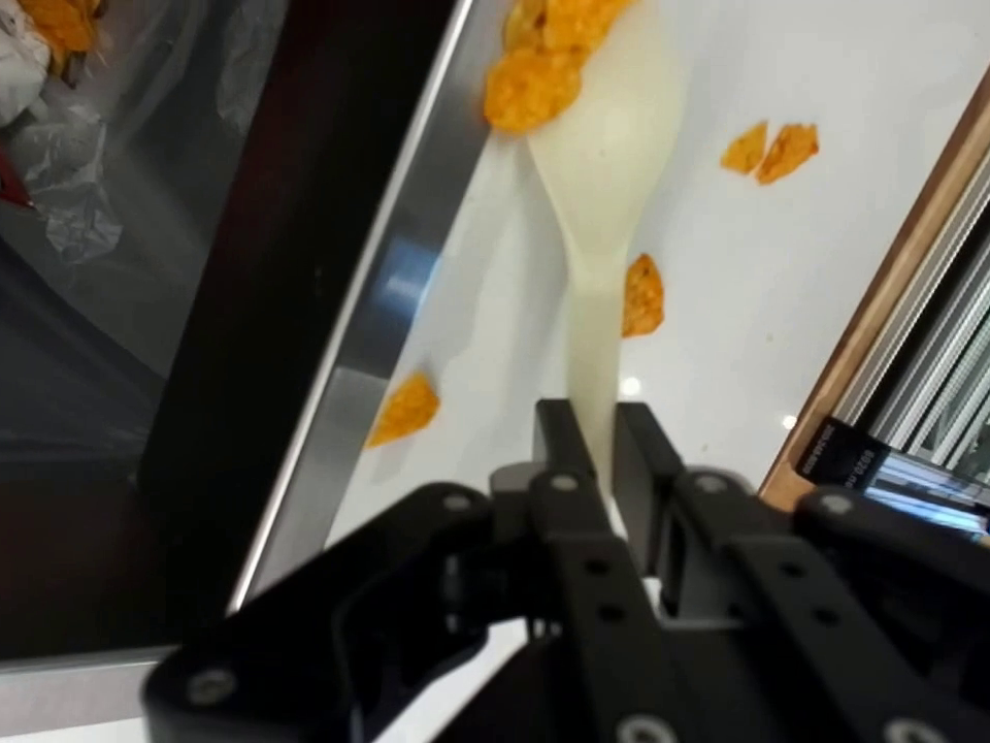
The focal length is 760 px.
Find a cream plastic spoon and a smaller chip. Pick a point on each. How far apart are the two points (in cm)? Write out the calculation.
Cream plastic spoon: at (604, 148), depth ~ 17.2 cm
Smaller chip: at (411, 404), depth ~ 18.2 cm
Offset in the image plane ~ 7.4 cm
Depth offset = 18.2 - 17.2 = 1.0 cm
Distance = sqrt(offset in the image plane**2 + depth offset**2) = sqrt(7.4**2 + 1.0**2) = 7.5 cm
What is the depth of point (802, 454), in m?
0.43
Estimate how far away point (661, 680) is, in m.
0.08
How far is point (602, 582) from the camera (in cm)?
9.5
